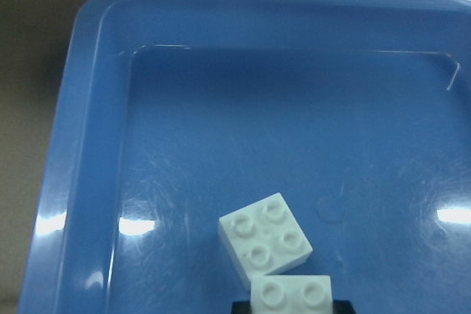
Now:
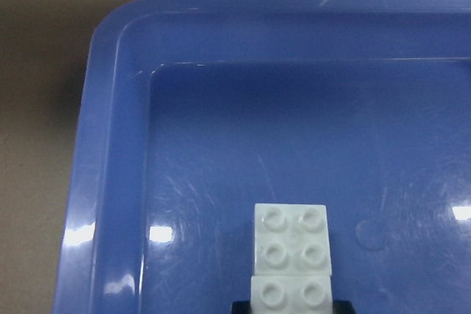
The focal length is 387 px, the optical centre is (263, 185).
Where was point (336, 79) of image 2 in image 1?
[309, 67]
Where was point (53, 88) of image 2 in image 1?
[38, 64]
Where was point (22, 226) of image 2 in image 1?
[2, 189]
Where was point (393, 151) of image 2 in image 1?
[357, 135]
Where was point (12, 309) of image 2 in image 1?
out of view
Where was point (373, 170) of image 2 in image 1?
[337, 151]
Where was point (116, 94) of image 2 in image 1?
[97, 69]
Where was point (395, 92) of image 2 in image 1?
[363, 81]
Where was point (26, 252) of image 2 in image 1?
[5, 214]
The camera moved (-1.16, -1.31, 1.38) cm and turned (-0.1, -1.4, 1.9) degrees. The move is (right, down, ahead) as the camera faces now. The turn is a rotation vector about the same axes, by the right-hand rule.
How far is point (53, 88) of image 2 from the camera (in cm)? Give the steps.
Same point in image 1: (38, 64)
Lens distortion: small
With the camera's turn undone = (38, 64) rotated by (0.1, 1.4, -1.9) degrees = (47, 72)
Shift in y = 72 − 88 = -16 px
Pixels from centre = 72 − 185 = -113 px
Depth = (focal length × move down − pixels from centre × move ahead) ÷ shift = (387 × (-1.31) − (-113) × 1.38) ÷ (-16) = (-506.97 − (-155.94)) ÷ (-16) = -351.03 ÷ (-16) = 21.9 cm
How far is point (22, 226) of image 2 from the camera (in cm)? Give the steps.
Same point in image 1: (2, 189)
Lens distortion: small
With the camera's turn undone = (2, 189) rotated by (0.1, 1.4, -1.9) degrees = (16, 197)
Shift in y = 197 − 226 = -29 px
Pixels from centre = 197 − 185 = 12 px
Depth = (focal length × move down − pixels from centre × move ahead) ÷ shift = (387 × (-1.31) − 12 × 1.38) ÷ (-29) = (-506.97 − 16.56) ÷ (-29) = -523.53 ÷ (-29) = 18.1 cm
